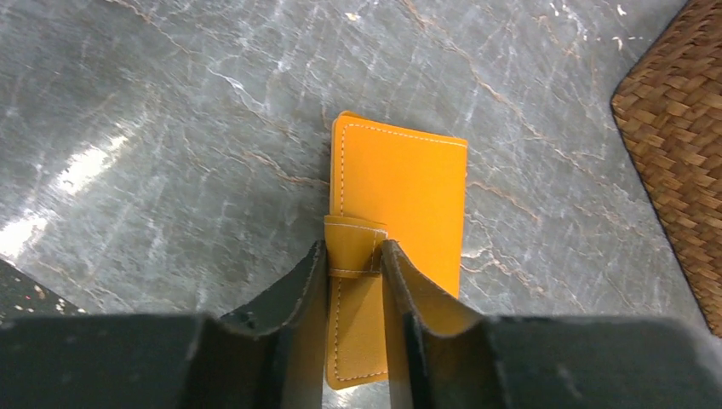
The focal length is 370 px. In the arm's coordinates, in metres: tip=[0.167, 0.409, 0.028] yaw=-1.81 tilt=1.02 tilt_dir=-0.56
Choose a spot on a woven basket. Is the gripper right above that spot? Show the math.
Woven basket: pixel (667, 95)
Spot straight below the gripper: (356, 248)
Error right in the picture ≈ 0.211 m
Error up in the picture ≈ 0.092 m
Picture right, in the arm's axes = (cos(yaw), sin(yaw)) = (cos(-1.81), sin(-1.81)) = (-0.237, -0.972)
Picture up, in the arm's axes = (-sin(yaw), cos(yaw)) = (0.972, -0.237)
Move = error right × picture right + error up × picture up = 0.211 × (-0.237, -0.972) + 0.092 × (0.972, -0.237) = (0.039, -0.227) m
New position = tip + move = (0.167, 0.409) + (0.039, -0.227) = (0.206, 0.182) m
Length of the move = √(0.039² + (-0.227)²) = 0.230 m
Lined up (within 0.02 m)? 0.230 ≥ 0.02, so no
